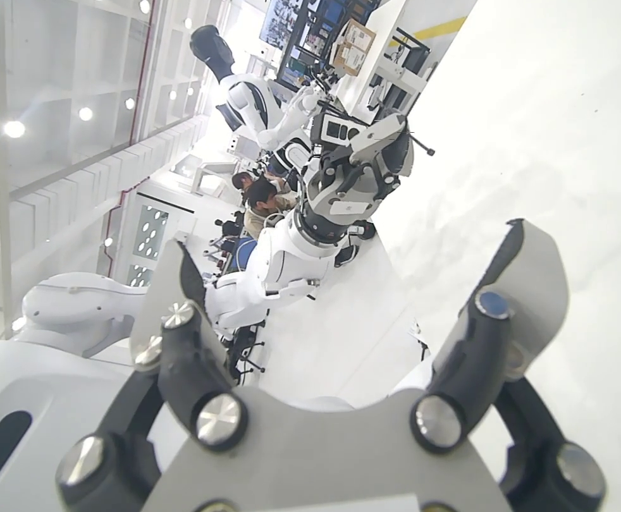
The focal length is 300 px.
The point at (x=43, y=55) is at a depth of 3.4 m.
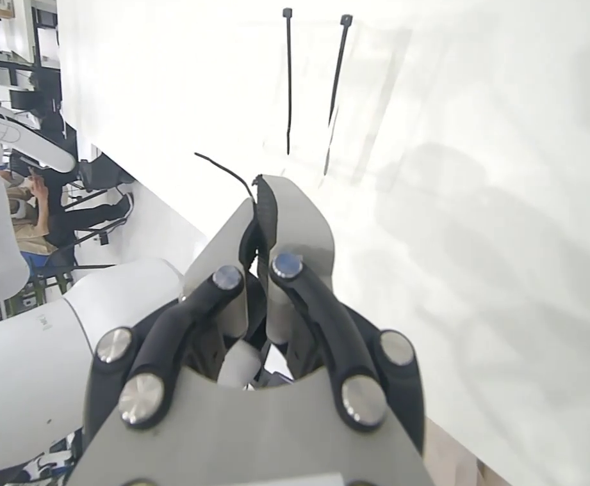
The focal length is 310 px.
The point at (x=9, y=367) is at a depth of 0.4 m.
